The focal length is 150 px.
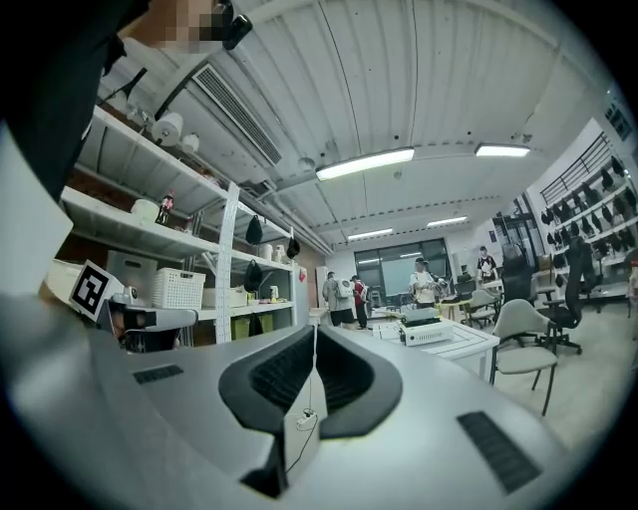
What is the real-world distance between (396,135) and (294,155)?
140.3cm

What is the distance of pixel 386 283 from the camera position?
4.868m

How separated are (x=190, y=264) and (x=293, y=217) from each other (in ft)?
6.236

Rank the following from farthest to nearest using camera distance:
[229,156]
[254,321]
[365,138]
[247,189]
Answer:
[247,189] → [365,138] → [229,156] → [254,321]

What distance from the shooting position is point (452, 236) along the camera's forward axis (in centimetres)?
422.2

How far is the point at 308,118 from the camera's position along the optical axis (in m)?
1.358

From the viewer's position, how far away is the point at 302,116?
4.349ft

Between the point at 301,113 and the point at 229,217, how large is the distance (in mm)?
1367

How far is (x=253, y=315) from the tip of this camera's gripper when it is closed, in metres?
1.171

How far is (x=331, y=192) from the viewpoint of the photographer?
275.7cm

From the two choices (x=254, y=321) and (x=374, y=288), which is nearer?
(x=254, y=321)

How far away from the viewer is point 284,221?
2.839 metres

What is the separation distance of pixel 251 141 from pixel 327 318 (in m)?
3.356

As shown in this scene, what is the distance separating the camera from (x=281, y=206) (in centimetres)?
235.5

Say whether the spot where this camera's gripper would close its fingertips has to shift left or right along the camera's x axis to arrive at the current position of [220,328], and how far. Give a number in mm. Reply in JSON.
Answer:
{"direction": "left", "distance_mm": 617}

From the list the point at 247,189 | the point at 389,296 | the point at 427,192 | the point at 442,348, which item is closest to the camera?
the point at 442,348

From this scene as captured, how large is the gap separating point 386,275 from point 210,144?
5490mm

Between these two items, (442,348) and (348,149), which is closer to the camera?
(442,348)

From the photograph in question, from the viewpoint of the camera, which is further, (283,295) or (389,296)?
(389,296)

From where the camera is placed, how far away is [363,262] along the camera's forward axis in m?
5.221

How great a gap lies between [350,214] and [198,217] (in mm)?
3124

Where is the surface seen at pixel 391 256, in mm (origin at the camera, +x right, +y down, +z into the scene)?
(2555, 199, 4957)

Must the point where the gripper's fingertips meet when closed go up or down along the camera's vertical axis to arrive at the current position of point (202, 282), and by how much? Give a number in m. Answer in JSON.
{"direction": "down", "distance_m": 0.141}

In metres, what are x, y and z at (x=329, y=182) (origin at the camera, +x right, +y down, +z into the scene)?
(0.194, -1.185, 2.478)

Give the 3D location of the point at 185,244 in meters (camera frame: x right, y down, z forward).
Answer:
(-0.804, -0.038, 0.740)

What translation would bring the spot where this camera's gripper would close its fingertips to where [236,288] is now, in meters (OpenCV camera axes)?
(-0.619, 0.236, 0.949)

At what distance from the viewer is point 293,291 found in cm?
178.2
